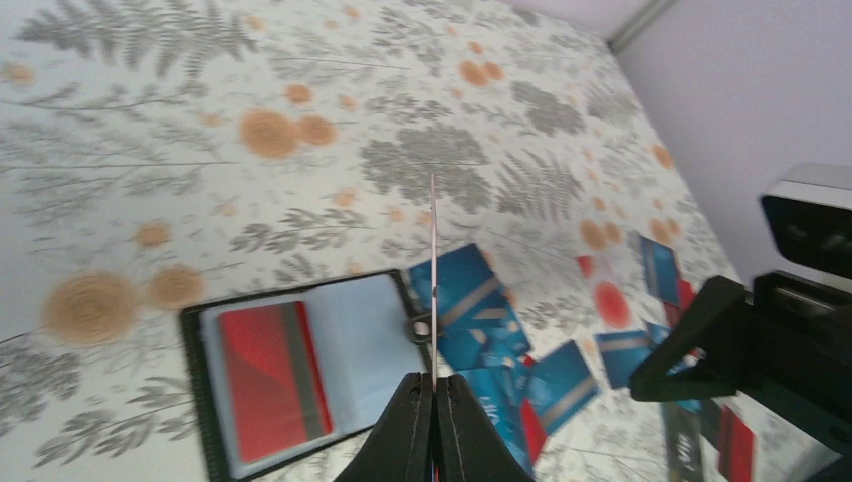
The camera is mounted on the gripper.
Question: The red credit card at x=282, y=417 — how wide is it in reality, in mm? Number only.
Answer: 50

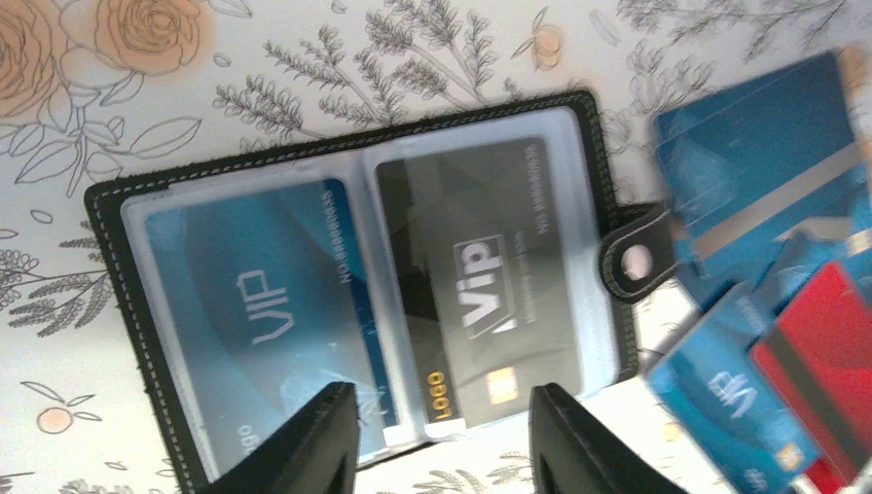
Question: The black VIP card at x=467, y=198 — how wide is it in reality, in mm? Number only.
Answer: 53

